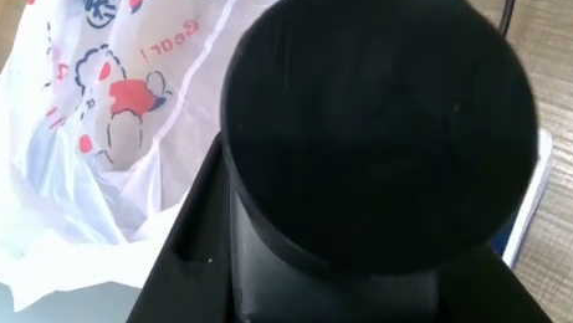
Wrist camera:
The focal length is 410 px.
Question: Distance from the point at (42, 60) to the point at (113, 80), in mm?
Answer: ~111 millimeters.

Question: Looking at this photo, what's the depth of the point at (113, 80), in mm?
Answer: ~383 millimeters.

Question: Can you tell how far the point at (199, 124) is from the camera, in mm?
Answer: ~359 millimeters.

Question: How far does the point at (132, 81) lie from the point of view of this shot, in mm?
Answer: ~391 millimeters.

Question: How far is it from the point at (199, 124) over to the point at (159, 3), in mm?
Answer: ~130 millimeters.

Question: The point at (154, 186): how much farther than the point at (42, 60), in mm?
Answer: ~93 millimeters.

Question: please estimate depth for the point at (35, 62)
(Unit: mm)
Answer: ~266 millimeters.

